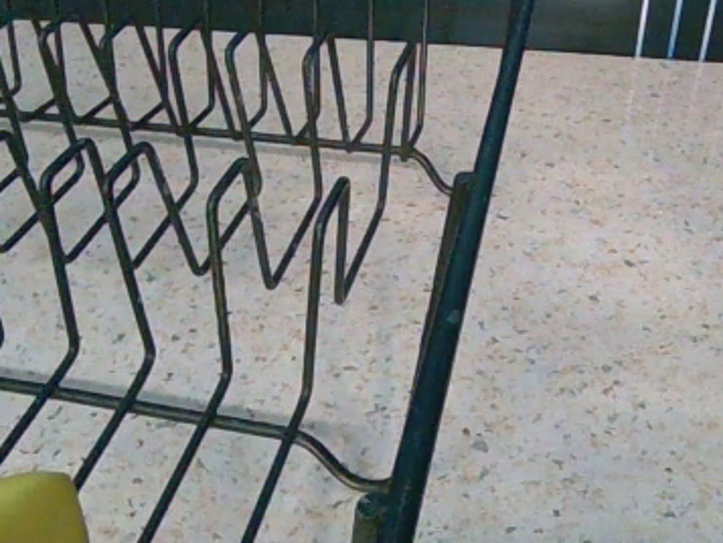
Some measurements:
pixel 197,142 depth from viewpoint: 40 cm
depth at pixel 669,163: 36 cm
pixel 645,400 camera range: 26 cm
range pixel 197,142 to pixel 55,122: 8 cm
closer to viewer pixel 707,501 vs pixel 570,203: pixel 707,501
